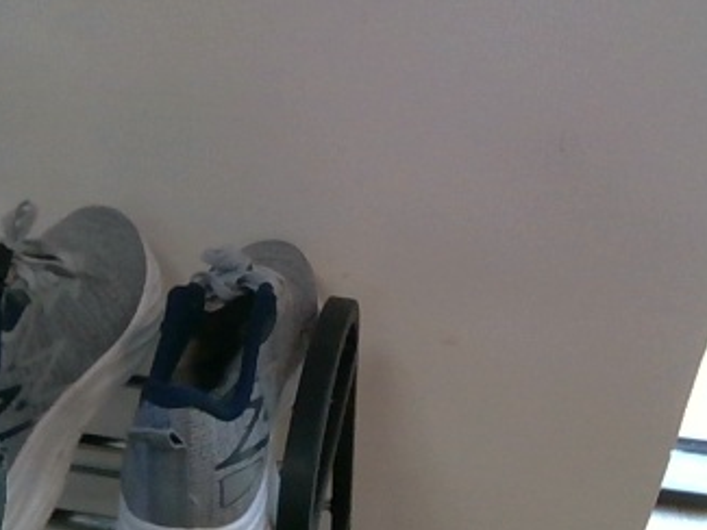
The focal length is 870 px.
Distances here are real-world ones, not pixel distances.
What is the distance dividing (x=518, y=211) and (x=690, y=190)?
106 millimetres

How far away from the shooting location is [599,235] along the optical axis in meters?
0.58

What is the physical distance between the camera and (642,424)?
65.4cm

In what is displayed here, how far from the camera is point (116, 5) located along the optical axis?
20.88 inches

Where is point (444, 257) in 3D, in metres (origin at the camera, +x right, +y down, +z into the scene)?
(0.061, -0.005, 0.594)

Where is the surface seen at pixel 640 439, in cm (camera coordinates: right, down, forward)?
(21.4, 13.1, 66.1)

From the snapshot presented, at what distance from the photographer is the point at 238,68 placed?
543 mm

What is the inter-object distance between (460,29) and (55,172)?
28.9 centimetres

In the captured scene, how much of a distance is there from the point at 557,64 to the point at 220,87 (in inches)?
8.18

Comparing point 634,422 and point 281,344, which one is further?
point 634,422

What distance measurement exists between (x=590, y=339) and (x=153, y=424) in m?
0.32

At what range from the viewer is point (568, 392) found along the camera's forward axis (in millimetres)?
644

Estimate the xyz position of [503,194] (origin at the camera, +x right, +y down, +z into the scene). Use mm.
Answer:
(96, -46, 569)

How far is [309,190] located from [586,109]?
18.0 centimetres

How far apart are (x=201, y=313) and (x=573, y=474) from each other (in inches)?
13.77

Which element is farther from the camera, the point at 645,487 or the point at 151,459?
the point at 645,487

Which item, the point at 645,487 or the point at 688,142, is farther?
the point at 645,487

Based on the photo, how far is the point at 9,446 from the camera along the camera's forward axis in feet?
1.41

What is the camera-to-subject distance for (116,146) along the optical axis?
0.58 metres

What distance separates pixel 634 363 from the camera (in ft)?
2.06

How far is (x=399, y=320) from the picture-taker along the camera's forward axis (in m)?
0.62
